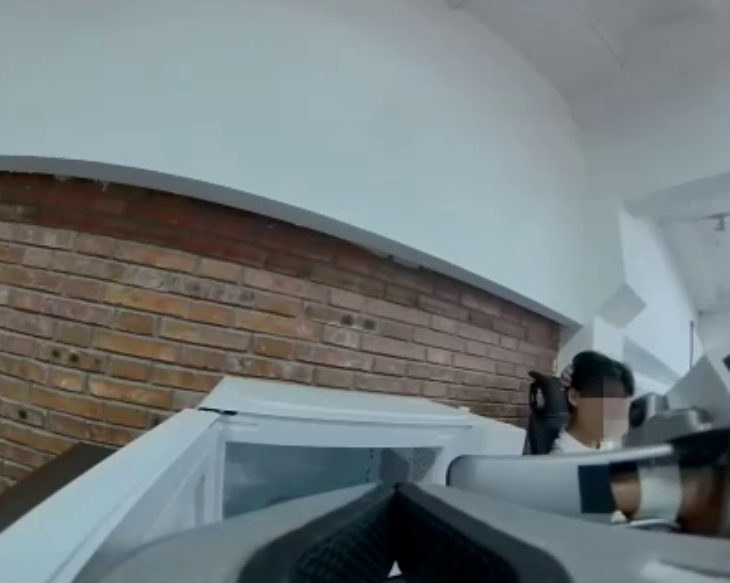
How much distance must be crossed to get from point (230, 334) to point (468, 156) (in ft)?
3.232

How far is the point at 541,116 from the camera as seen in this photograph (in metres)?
1.311

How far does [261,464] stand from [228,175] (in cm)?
65.4

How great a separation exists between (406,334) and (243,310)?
0.493m

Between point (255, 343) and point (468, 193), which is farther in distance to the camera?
point (468, 193)

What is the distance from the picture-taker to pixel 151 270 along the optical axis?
653mm

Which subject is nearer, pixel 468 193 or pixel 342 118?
pixel 342 118

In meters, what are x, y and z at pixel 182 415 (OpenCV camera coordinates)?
(-0.156, 0.095, 0.197)

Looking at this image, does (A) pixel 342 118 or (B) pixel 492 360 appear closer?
(A) pixel 342 118

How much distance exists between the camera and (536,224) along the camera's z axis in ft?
3.483

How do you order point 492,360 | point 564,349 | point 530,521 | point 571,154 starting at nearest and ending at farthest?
point 530,521, point 492,360, point 564,349, point 571,154

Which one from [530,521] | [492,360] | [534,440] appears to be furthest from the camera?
[492,360]

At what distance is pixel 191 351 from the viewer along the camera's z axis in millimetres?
650

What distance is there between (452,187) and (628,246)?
1.009 metres

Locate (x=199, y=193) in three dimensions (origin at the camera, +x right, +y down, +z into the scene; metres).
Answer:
(-0.422, -0.263, 0.675)

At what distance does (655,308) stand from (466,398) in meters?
1.912

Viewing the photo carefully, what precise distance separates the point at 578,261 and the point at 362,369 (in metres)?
1.193

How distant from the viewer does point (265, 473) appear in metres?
0.455

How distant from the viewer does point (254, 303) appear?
734 millimetres

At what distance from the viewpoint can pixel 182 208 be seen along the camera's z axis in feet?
2.327

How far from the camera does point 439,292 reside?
3.151 feet

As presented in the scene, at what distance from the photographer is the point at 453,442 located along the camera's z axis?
33.4cm

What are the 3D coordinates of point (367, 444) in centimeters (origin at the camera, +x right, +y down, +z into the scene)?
(0.0, 17.9, 29.3)
